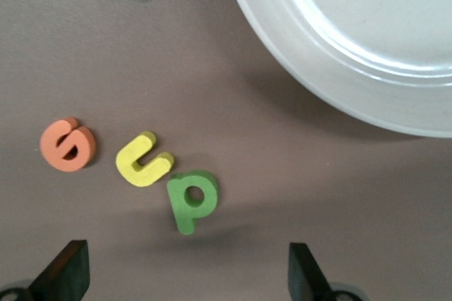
Horizontal alignment with the plate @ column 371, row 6 requires moving which way, left or right? Tell me briefly. -> right
